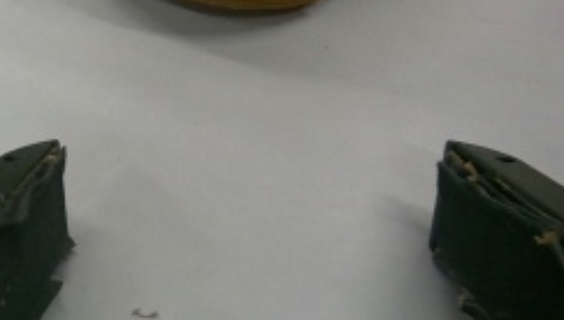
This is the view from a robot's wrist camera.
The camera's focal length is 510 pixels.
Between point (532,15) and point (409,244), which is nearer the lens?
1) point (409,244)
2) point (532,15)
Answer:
1
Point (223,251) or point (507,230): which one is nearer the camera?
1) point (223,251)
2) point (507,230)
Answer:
2
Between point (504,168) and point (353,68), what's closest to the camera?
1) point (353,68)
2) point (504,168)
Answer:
2
